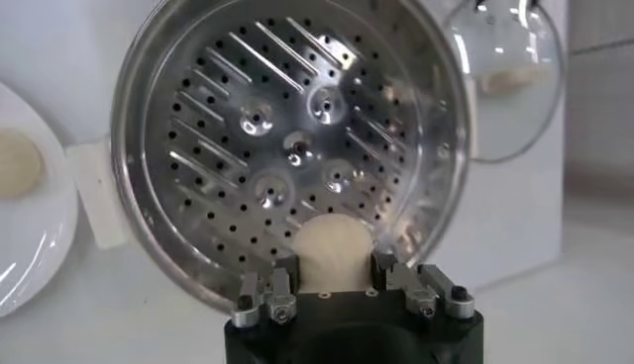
Query: In terms of distance to the camera, which is greater: the perforated tray at (288, 148) or the surface at (560, 337)? Answer in a sentence.
Result: In this photo, of the perforated tray at (288, 148) and the surface at (560, 337), the more distant one is the surface at (560, 337).
Query: does the surface at (558, 323) sit further than 39 inches away from the lens
Answer yes or no.
Result: no
Query: From where this photo was taken, how far away is the surface at (179, 215)? Tell me briefly.
Result: The camera depth at the surface at (179, 215) is 11.9 inches.
Query: For this image, determine the depth of the surface at (459, 180). Answer in a sentence.
Result: The z-distance from the camera to the surface at (459, 180) is 12.9 inches.
Query: In this picture, how far from the camera is the surface at (277, 105)? Answer in a sentence.
Result: The estimated depth of the surface at (277, 105) from the camera is 12.6 inches.
Query: Out of the surface at (584, 241) and the surface at (373, 27), which is closer in? Answer in a sentence.
Result: Of the surface at (584, 241) and the surface at (373, 27), the shallower in depth is the surface at (373, 27).
